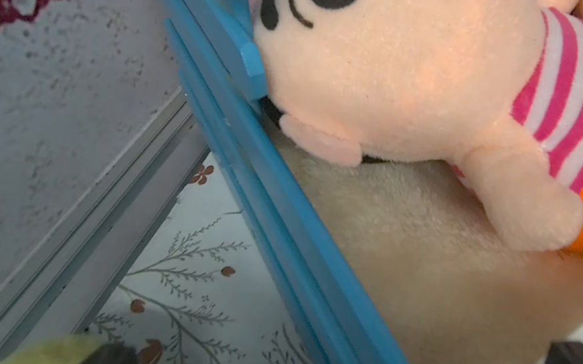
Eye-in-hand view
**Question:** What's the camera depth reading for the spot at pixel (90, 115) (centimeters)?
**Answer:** Depth: 31.5 centimeters.

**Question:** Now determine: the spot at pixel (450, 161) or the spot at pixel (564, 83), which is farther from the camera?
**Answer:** It would be the spot at pixel (450, 161).

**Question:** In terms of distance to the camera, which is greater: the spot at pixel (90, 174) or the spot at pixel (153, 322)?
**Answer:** The farther one is the spot at pixel (90, 174).

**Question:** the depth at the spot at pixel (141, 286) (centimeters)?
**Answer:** Estimated at 24.4 centimeters.

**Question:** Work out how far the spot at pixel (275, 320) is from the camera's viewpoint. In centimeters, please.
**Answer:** 22.3 centimeters from the camera.

